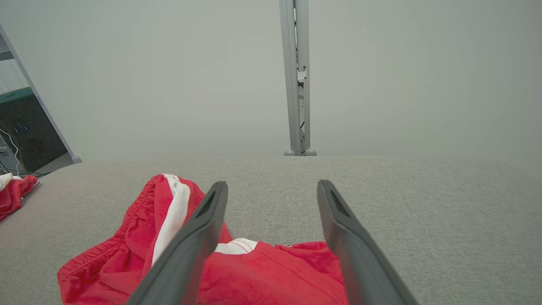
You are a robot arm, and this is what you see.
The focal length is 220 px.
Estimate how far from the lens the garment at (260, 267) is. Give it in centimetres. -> 18.5 cm.
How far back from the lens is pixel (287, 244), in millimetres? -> 250 mm.
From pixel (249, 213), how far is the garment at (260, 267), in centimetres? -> 12.2 cm.
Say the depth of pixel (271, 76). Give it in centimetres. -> 67.0 cm.
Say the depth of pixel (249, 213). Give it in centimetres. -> 30.4 cm.
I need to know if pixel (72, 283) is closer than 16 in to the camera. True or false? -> True.
